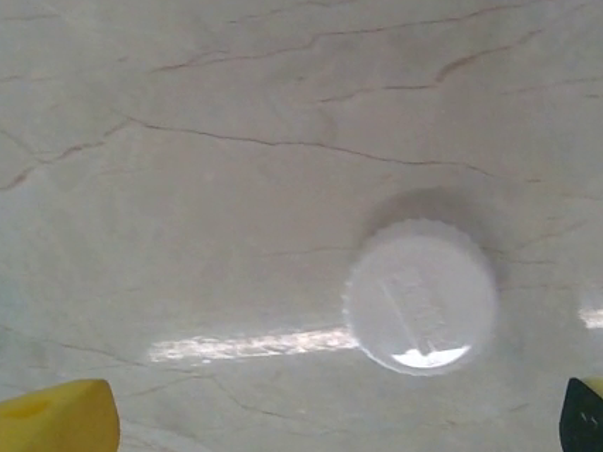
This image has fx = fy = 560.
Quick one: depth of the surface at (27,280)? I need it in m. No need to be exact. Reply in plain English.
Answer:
Along the camera's viewing axis, the surface at (27,280) is 0.19 m out.
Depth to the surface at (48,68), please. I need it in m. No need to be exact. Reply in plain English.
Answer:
From the look of it, the surface at (48,68) is 0.17 m from the camera.
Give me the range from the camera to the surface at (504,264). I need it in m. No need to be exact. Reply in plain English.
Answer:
The surface at (504,264) appears at a camera distance of 0.15 m.
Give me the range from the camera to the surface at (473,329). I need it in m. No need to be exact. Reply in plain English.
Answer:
The surface at (473,329) appears at a camera distance of 0.15 m.
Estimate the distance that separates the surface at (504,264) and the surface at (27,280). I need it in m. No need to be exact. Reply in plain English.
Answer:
The straight-line distance between the surface at (504,264) and the surface at (27,280) is 0.16 m.
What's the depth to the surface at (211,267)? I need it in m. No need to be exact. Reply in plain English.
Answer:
From the lens, the surface at (211,267) is about 0.18 m away.
